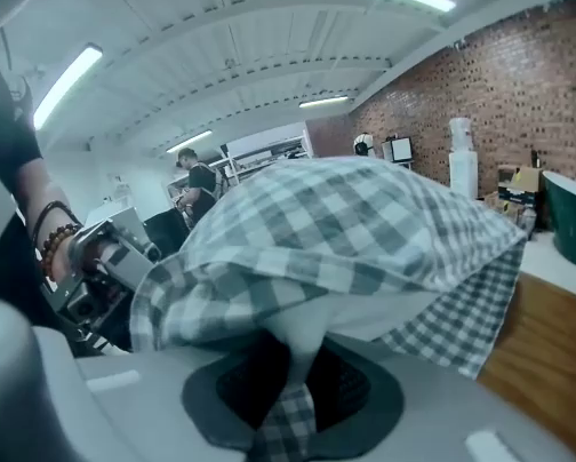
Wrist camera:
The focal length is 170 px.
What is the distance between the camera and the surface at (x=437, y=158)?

around 237 cm

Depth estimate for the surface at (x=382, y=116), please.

around 333 cm

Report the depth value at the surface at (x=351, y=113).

around 441 cm

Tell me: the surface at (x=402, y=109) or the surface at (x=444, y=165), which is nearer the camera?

the surface at (x=444, y=165)

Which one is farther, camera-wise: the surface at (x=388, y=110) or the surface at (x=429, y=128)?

the surface at (x=388, y=110)

